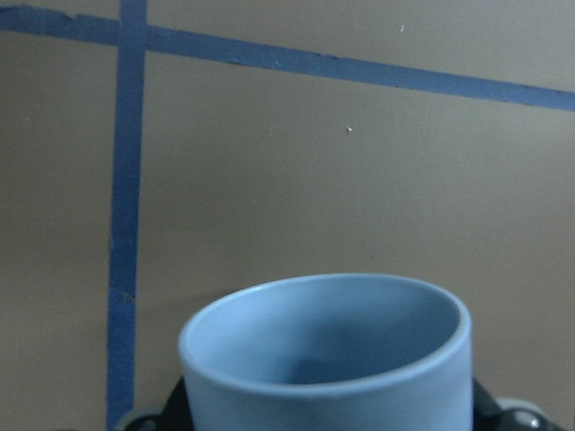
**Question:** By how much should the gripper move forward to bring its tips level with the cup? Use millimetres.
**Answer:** Around 21 mm to go.

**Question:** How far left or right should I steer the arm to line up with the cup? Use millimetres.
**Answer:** Close to 6 mm right.

